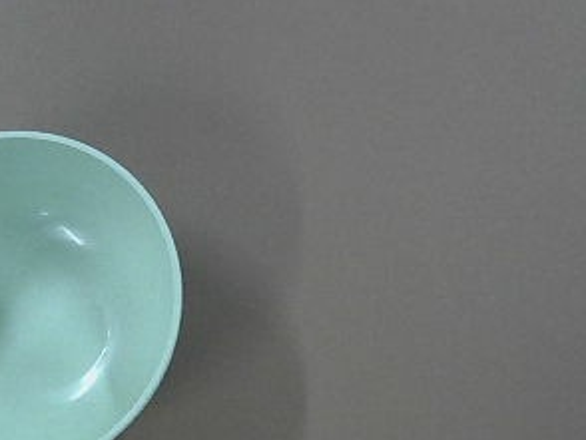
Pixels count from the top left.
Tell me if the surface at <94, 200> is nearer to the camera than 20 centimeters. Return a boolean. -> False
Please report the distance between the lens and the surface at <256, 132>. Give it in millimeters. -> About 417 millimeters from the camera.
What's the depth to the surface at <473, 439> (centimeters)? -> The surface at <473, 439> sits about 37.3 centimeters away.
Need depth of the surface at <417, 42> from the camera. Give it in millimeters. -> Its depth is about 425 millimeters.
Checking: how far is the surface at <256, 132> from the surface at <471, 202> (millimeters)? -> Estimated: 98 millimeters.
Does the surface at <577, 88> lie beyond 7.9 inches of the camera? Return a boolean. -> True
